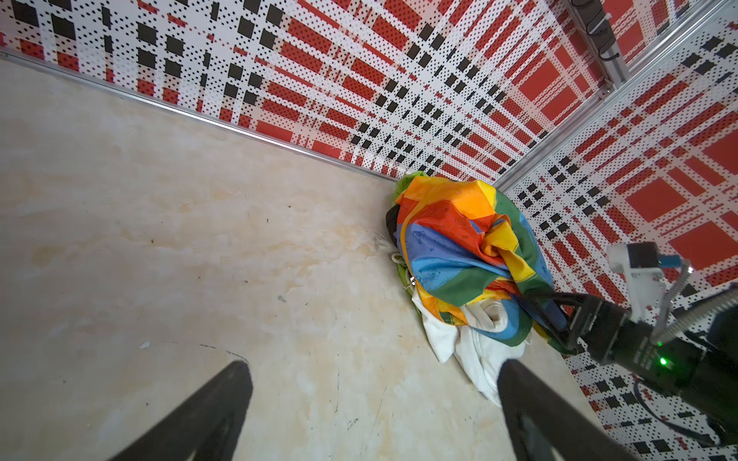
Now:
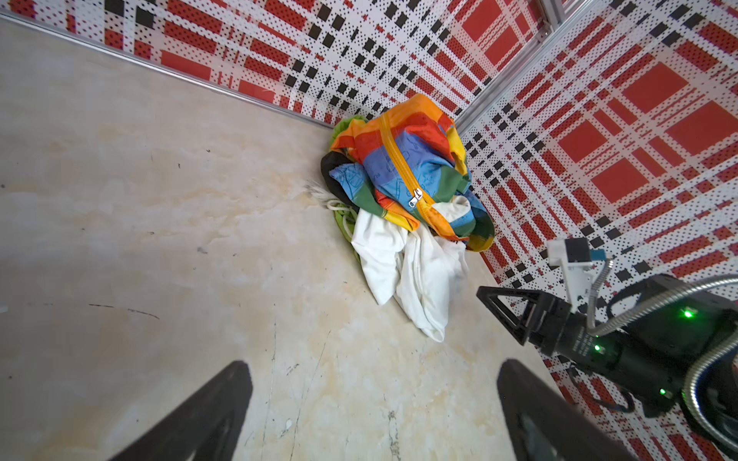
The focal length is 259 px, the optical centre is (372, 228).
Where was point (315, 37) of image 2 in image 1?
[381, 105]
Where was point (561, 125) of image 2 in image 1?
[629, 181]
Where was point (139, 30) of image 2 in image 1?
[244, 107]
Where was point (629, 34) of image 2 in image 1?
[708, 92]
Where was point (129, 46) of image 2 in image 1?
[235, 119]
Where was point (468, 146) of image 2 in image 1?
[521, 197]
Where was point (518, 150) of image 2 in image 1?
[578, 204]
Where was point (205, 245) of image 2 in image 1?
[284, 293]
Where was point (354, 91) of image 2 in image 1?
[410, 146]
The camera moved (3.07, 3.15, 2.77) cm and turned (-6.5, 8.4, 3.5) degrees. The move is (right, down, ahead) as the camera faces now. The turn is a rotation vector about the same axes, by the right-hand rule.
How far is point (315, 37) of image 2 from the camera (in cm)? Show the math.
Same point in image 1: (381, 105)
Lens distortion: small, but non-square pixels can throw off triangulation
Depth ~ 48.2 cm
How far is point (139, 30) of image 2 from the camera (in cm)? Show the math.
Same point in image 1: (244, 107)
Lens distortion: small, but non-square pixels can throw off triangulation
Depth ~ 38.1 cm
